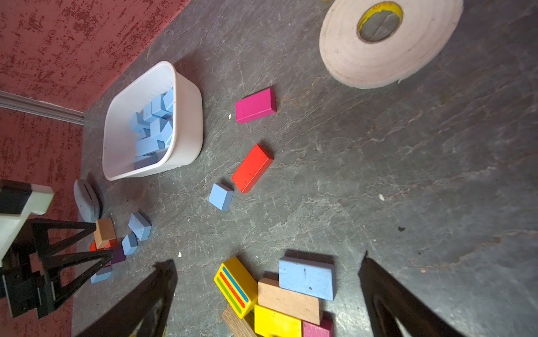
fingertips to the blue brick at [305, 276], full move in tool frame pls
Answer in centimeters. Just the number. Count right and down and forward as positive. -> (4.2, 10.2, 6.9)
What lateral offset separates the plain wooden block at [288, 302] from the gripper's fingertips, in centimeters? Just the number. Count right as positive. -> 2.5
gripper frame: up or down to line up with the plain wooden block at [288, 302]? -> down
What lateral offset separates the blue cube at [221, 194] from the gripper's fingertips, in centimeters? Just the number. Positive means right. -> -6.7
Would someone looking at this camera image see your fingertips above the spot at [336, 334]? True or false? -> true
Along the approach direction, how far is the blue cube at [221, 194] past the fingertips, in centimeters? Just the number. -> 16.7
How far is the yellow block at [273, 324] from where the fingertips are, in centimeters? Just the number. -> 16.8
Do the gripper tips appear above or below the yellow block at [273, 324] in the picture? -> above
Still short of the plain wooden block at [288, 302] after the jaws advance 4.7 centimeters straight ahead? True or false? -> true
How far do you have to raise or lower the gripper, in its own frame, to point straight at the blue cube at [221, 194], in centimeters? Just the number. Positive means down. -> 7.2
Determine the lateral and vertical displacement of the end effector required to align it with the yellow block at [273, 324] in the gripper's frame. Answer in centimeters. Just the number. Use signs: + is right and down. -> (0.8, 15.9)
